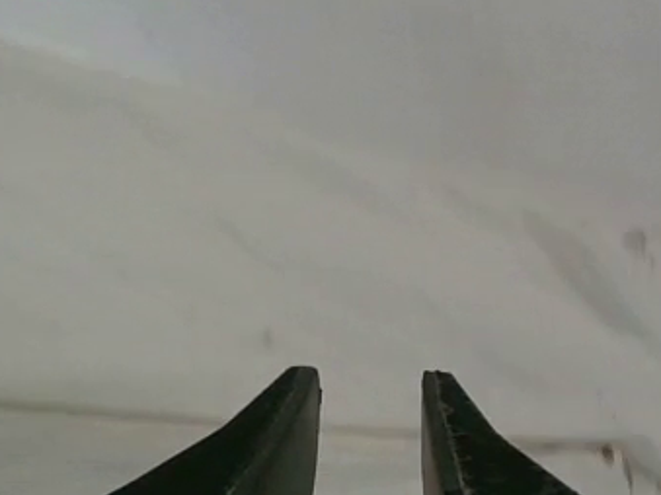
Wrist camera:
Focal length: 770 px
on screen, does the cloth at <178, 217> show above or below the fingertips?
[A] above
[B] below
[A] above
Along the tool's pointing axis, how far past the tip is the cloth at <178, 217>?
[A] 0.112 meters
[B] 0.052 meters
[A] 0.112 meters
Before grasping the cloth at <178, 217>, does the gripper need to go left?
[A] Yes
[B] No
[A] Yes
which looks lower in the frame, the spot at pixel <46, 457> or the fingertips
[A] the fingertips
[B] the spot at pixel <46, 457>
[B] the spot at pixel <46, 457>
